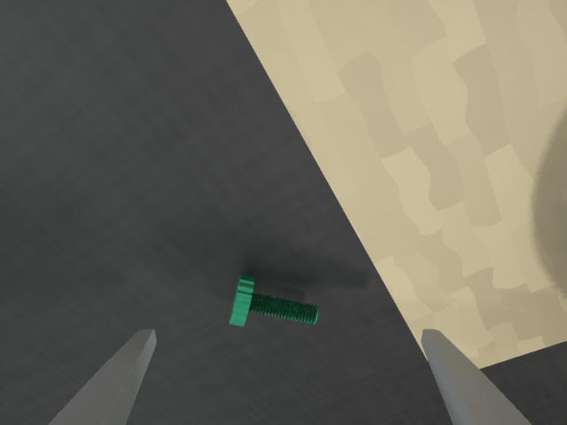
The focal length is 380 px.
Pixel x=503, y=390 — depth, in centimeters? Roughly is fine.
18cm from the camera.
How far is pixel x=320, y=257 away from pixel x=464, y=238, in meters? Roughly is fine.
The distance is about 0.05m.
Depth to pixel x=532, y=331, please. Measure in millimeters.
163mm.
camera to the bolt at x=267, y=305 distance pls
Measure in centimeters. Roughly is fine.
The depth is 14cm.
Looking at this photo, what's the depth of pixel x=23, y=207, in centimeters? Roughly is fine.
It's 14cm away.
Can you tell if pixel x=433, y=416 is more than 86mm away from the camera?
Yes.
